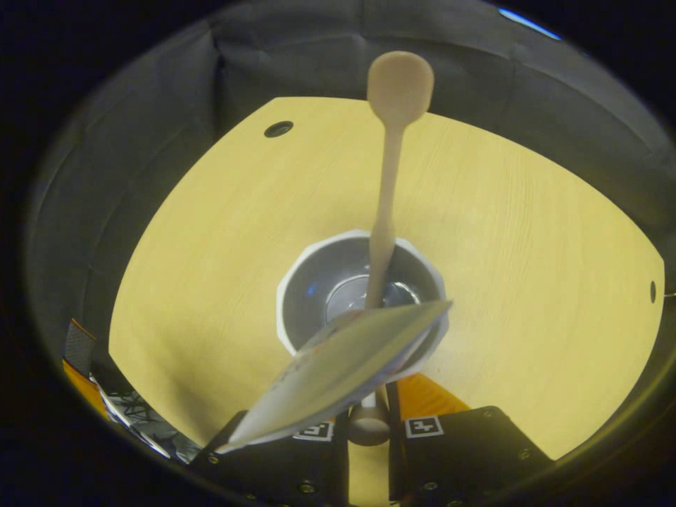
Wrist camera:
**Question:** Please tell me the depth of the surface at (x=489, y=139) as seen from the camera.
**Answer:** 26.5cm.

**Question:** how far away is the surface at (x=236, y=293) from the camera in this shot
**Answer:** 23.2cm.

**Question:** In terms of depth, which comes first from the camera: the surface at (x=550, y=283) or the surface at (x=535, y=143)?
**Answer:** The surface at (x=550, y=283).

**Question:** What is the depth value of the surface at (x=234, y=395)?
**Answer:** 18.9cm.

**Question:** Quick one: depth of the surface at (x=489, y=356)?
**Answer:** 16.0cm.

**Question:** Camera-to-surface at (x=525, y=276) range?
**Answer:** 18.1cm.

